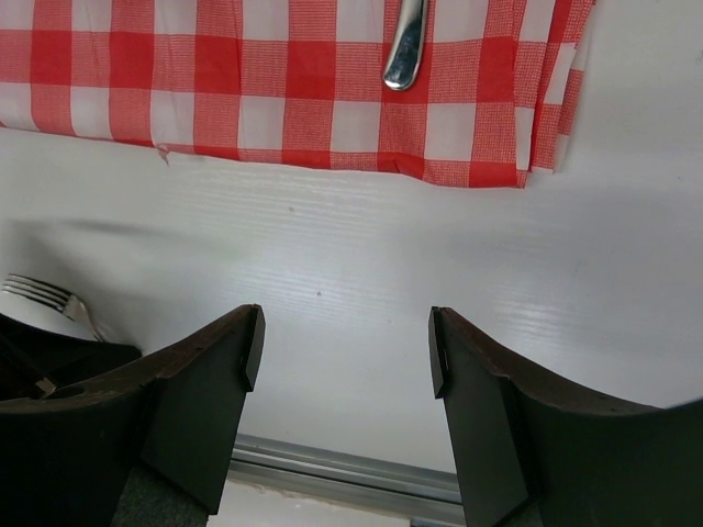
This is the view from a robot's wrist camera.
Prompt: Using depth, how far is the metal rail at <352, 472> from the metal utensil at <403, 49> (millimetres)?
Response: Approximately 313 mm.

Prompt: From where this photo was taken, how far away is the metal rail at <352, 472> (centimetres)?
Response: Approximately 35.1 cm.

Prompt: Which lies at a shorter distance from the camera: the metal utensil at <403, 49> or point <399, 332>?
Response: The metal utensil at <403, 49>.

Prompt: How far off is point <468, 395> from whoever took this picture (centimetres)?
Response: Approximately 10.2 cm.

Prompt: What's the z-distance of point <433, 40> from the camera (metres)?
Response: Approximately 0.229 m.

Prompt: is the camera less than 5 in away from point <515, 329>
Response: No.

